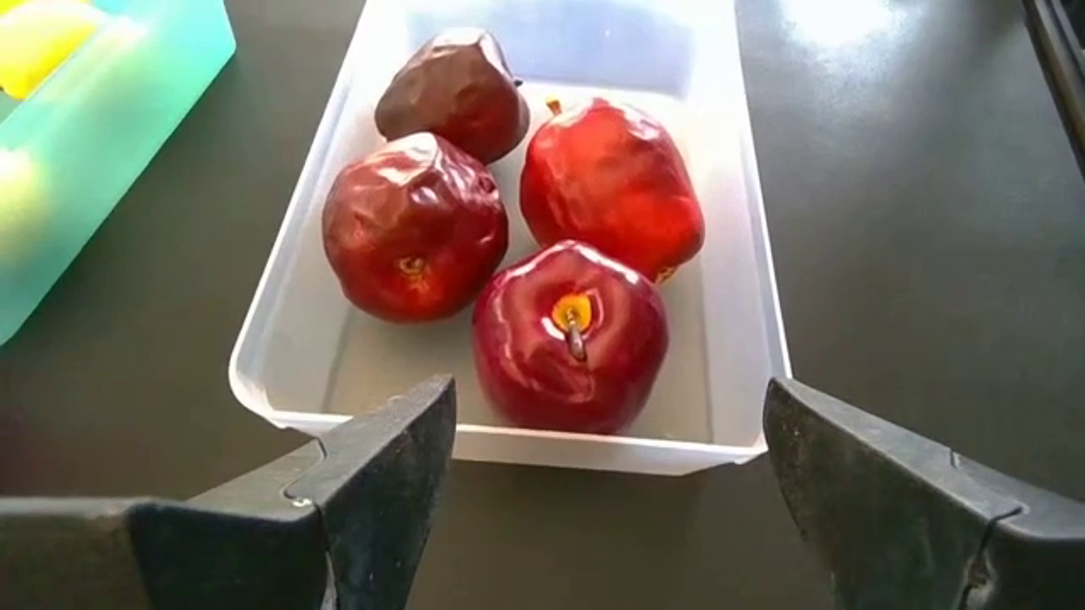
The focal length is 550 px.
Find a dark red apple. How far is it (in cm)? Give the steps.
Position in the image: (570, 319)
Edge pixels: (473, 337), (667, 337)
Apparent span = 667 - 473 = 194 px
Actual span ~ 6.6 cm
Distance from the camera = focal length * actual span / apparent span = 550 * 6.6 / 194 = 18.7 cm
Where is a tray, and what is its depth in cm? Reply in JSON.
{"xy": [322, 361], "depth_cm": 24.0}
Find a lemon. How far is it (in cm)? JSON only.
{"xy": [39, 34], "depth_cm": 27.5}
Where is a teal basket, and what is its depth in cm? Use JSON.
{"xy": [85, 134], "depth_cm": 25.3}
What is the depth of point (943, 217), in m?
0.30
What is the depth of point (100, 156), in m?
0.27
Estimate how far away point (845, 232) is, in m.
0.29
